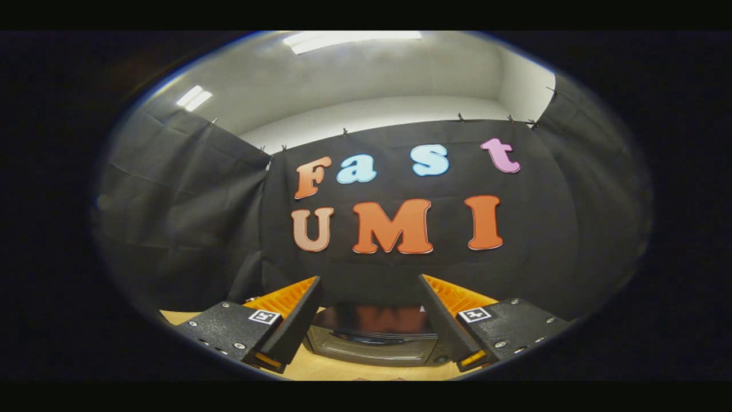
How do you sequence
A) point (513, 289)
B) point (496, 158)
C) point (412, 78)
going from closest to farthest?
1. point (513, 289)
2. point (496, 158)
3. point (412, 78)

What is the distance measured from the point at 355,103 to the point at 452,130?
1.720 meters

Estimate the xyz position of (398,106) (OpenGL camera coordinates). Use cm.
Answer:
(33.6, 151.7, -194.4)

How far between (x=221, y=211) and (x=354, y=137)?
42.33 inches

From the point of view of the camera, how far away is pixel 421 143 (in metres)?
1.013

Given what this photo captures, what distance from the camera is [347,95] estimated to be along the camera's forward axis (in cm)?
204.1

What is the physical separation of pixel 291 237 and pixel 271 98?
2.267 metres

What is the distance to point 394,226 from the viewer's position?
0.943 metres

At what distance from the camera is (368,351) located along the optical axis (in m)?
0.371

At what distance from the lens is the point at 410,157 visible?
100.9cm

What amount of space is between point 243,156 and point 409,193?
125.9 centimetres

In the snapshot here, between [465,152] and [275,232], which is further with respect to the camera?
[275,232]

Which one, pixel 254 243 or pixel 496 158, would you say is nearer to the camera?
pixel 496 158

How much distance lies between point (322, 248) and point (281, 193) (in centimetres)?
60.0

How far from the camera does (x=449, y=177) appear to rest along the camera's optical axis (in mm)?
913

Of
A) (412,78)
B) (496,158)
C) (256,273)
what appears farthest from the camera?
(412,78)

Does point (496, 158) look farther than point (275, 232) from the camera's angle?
No

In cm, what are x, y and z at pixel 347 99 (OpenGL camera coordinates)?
(-31.9, 180.6, -210.7)

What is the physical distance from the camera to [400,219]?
3.089 feet

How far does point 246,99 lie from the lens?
5.505 feet

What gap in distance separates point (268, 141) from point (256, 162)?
1.303 meters

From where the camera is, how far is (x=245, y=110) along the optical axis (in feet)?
6.177

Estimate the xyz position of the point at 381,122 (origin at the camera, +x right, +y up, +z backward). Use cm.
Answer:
(12.2, 120.4, -190.9)
